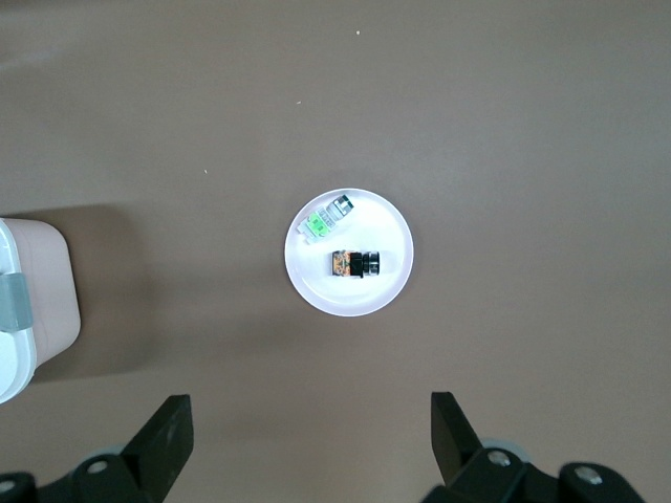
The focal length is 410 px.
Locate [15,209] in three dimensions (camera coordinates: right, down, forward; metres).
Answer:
(-0.478, -0.065, 0.595)

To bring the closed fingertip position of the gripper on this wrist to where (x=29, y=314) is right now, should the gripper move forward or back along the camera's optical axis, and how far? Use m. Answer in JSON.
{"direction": "forward", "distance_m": 0.299}

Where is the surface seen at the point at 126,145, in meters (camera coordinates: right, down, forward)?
(-0.308, -0.157, 0.586)

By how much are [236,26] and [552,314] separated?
2.050 ft

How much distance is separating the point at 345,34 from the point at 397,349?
1.526 feet

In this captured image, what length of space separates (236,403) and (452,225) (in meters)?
0.42

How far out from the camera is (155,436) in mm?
120

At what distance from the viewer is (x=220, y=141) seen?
0.59 meters

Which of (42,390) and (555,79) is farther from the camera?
(42,390)

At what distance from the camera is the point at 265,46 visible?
1.882 feet

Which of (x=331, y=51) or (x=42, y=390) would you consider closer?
(x=331, y=51)

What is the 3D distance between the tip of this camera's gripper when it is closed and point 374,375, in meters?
0.47

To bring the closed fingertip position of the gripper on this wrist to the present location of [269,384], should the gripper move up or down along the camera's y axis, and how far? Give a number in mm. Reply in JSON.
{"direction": "down", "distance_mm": 140}

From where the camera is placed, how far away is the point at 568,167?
586mm

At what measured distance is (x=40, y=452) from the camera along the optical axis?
2.064ft

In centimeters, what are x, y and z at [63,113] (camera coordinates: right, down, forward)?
(-39.8, -20.2, 58.2)

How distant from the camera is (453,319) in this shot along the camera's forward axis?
608 millimetres

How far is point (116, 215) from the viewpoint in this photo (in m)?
0.60

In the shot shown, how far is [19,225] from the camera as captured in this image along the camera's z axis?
19.68 inches

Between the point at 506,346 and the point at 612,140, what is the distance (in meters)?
0.34

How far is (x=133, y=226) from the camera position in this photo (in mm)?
597

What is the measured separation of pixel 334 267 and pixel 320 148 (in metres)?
0.17

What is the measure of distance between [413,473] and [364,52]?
63.7 centimetres

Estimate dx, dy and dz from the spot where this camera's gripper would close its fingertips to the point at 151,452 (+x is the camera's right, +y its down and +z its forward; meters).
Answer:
(-0.043, -0.002, -0.047)
